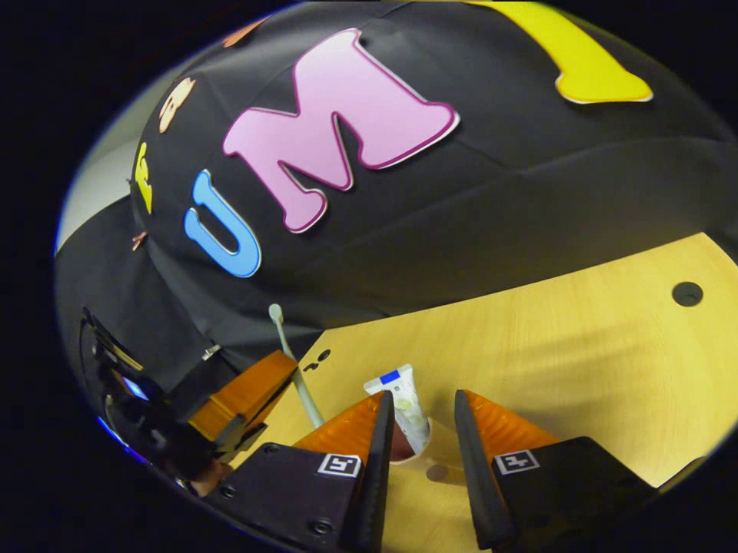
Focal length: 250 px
How far does the surface at (455, 367) lie from the point of view of this shot? Answer in a sentence.
The picture puts the surface at (455, 367) at a depth of 14.5 inches.

Along the viewing direction, how far away is the wooden desktop at (579, 361)? Answer in a sentence.
The depth of the wooden desktop at (579, 361) is 8.4 inches.

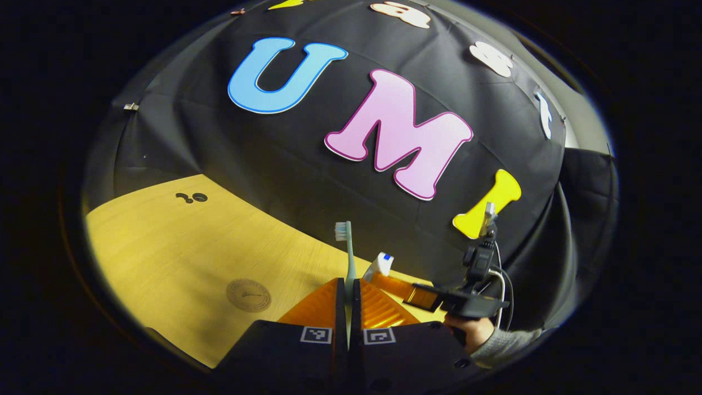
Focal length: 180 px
How far does the coaster at (248, 295) lie from the point of view of this shot? Answer in a sentence.
The picture puts the coaster at (248, 295) at a depth of 10.6 inches.

Along the viewing direction, how far away is the surface at (223, 113)? Answer in a sentence.
The depth of the surface at (223, 113) is 15.5 inches.

